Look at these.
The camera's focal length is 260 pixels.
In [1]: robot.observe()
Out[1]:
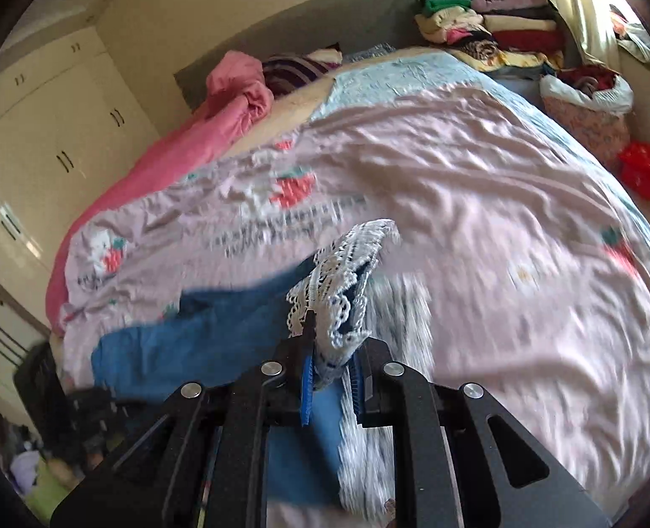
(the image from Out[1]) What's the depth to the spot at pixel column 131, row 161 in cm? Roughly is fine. 202 centimeters.
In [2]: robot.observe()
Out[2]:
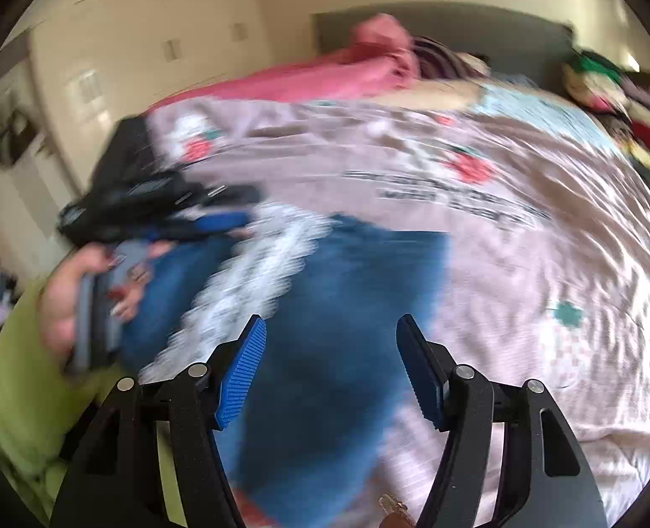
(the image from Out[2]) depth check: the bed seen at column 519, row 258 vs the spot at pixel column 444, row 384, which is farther The bed seen at column 519, row 258.
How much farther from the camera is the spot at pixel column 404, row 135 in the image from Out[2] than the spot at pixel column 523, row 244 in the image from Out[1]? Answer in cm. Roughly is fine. 20 centimeters.
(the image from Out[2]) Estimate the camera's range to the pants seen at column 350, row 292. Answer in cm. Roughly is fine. 19 centimeters.
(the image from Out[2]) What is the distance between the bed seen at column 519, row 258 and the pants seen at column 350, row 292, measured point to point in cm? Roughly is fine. 16 centimeters.
